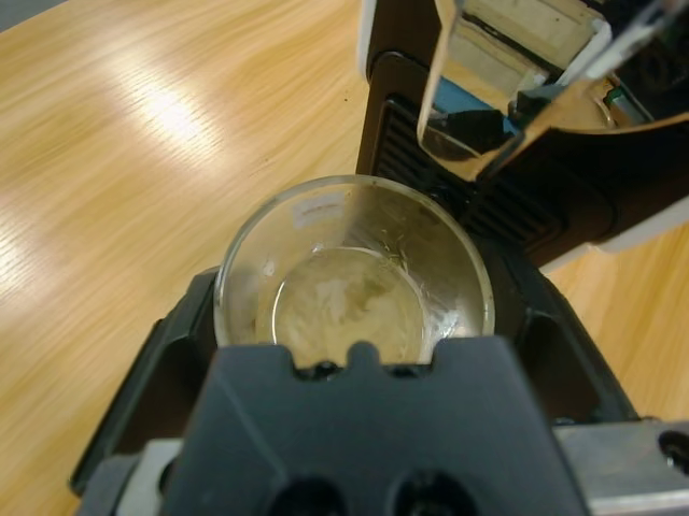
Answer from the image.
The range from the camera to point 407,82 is 9 centimeters.
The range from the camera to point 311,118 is 24 centimeters.
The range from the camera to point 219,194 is 21 centimeters.
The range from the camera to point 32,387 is 16 centimeters.
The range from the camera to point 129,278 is 18 centimeters.
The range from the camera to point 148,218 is 20 centimeters.
